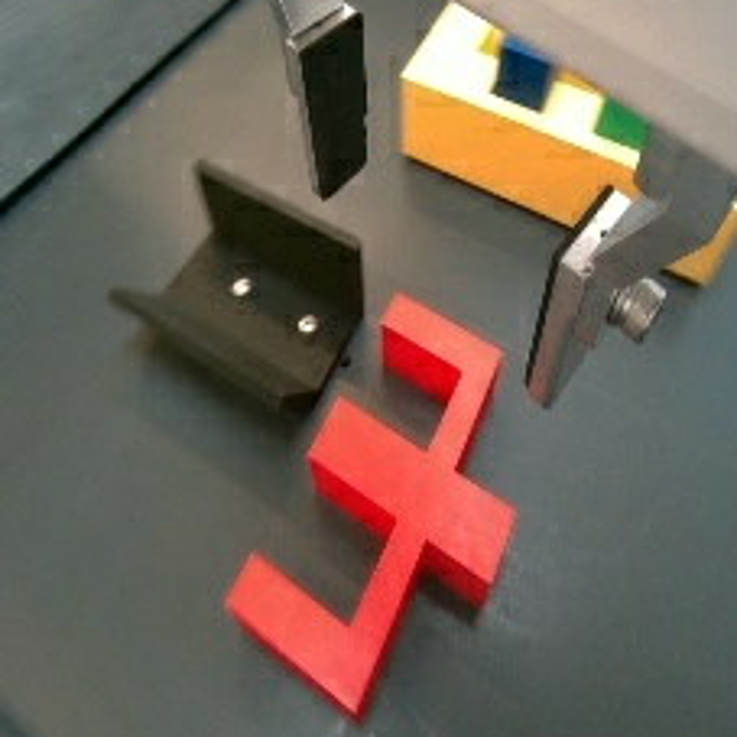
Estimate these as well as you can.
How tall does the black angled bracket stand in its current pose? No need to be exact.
47mm.
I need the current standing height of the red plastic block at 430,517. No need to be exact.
30mm.
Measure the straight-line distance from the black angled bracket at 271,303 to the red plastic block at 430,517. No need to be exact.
154mm.
